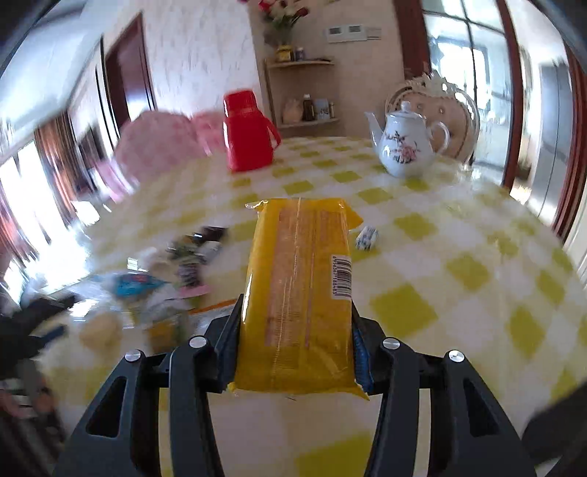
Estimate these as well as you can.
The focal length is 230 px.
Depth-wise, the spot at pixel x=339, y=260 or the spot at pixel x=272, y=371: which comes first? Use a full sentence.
Weighing the spot at pixel x=339, y=260 against the spot at pixel x=272, y=371 for camera distance, the nearer is the spot at pixel x=272, y=371.
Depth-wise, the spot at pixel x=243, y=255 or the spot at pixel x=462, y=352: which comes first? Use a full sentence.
Weighing the spot at pixel x=243, y=255 against the spot at pixel x=462, y=352 for camera distance, the nearer is the spot at pixel x=462, y=352.
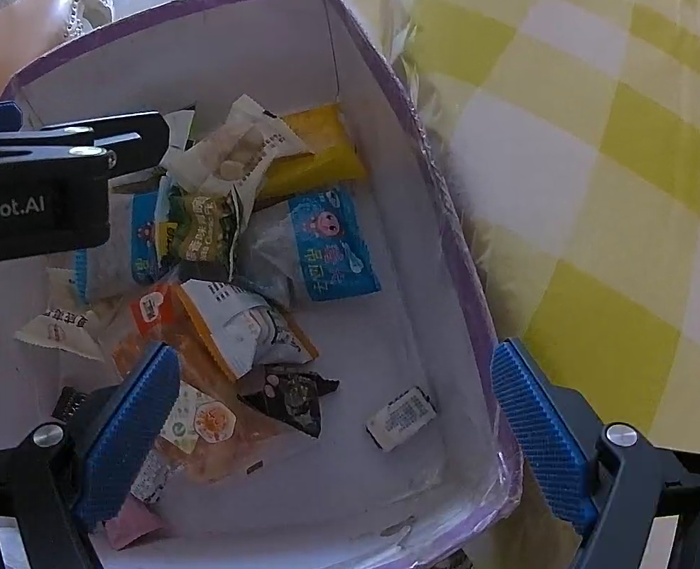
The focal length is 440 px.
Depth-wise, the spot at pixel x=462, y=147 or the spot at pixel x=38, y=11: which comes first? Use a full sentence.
Weighing the spot at pixel x=462, y=147 against the spot at pixel x=38, y=11 for camera distance, the nearer is the spot at pixel x=462, y=147.
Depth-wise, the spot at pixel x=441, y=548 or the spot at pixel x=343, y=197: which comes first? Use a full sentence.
Weighing the spot at pixel x=441, y=548 against the spot at pixel x=343, y=197 for camera distance, the nearer is the spot at pixel x=441, y=548.
